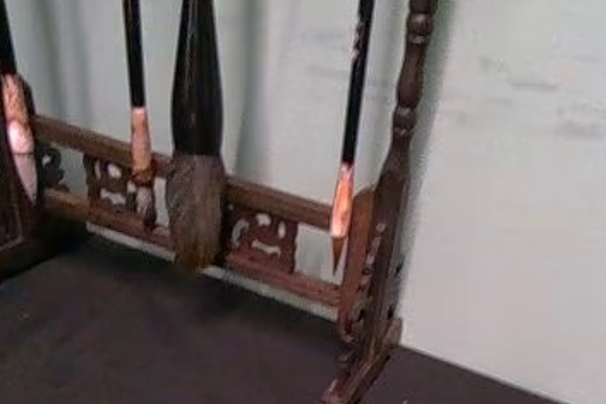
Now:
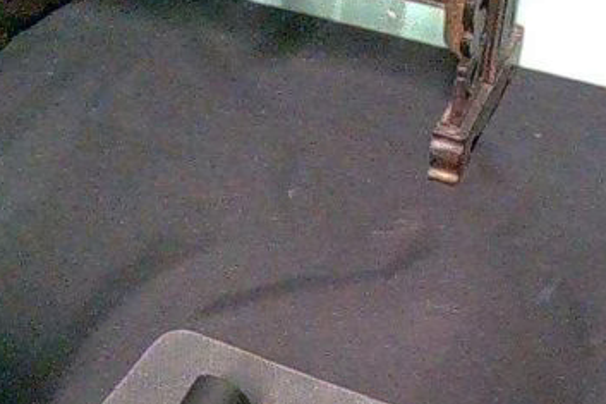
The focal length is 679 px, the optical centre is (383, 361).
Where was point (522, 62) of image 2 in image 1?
[402, 341]
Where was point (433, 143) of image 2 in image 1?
out of view
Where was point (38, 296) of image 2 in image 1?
out of view
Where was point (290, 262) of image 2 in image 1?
out of view
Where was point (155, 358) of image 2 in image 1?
out of view
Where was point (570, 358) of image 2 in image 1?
out of view
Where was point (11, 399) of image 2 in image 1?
out of view
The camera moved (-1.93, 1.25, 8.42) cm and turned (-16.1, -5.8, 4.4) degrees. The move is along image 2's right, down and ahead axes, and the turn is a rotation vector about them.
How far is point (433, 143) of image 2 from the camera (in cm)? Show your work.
Match in image 1: out of view, so can't triangulate
Depth by eye ≈ 27.6 cm
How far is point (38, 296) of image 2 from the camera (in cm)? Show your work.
Match in image 1: out of view, so can't triangulate
Depth by eye ≈ 24.7 cm
